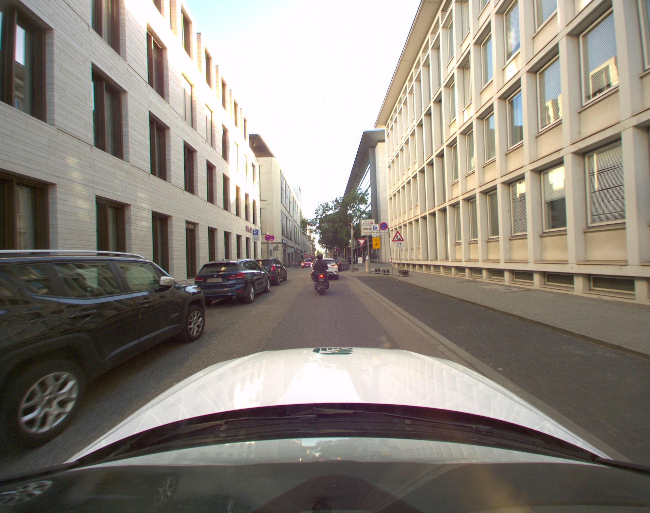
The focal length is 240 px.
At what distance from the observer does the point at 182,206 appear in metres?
12.1

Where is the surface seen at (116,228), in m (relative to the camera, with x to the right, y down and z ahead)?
(-7.68, -0.96, 8.78)

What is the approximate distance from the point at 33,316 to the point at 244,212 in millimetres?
20502

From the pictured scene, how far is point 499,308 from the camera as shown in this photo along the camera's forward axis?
19.5ft

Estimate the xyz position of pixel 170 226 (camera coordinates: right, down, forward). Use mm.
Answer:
(-7363, -1292, 11242)

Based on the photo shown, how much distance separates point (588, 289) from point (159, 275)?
395 inches

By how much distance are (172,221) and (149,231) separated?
65.2 inches

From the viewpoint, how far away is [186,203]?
41.0 feet

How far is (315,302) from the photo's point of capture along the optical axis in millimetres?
8304

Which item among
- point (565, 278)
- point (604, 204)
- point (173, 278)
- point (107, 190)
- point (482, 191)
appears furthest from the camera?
point (482, 191)

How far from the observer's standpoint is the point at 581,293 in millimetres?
6618

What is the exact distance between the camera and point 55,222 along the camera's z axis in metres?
6.43

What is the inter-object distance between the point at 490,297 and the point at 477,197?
17.7 ft

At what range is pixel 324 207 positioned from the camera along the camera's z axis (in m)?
44.4

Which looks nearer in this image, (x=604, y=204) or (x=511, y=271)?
(x=604, y=204)

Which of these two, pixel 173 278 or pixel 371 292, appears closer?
pixel 173 278

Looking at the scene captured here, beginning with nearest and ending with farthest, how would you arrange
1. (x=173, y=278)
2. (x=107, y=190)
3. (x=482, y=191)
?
(x=173, y=278), (x=107, y=190), (x=482, y=191)

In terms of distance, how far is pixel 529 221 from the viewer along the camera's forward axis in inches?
317

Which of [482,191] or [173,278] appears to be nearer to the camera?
[173,278]

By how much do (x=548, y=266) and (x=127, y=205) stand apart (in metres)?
14.3

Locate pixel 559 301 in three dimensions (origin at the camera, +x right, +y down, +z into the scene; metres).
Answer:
(5.78, 1.15, 6.11)

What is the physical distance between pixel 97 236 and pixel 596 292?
14157 mm

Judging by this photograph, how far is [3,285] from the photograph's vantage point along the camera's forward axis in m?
1.98
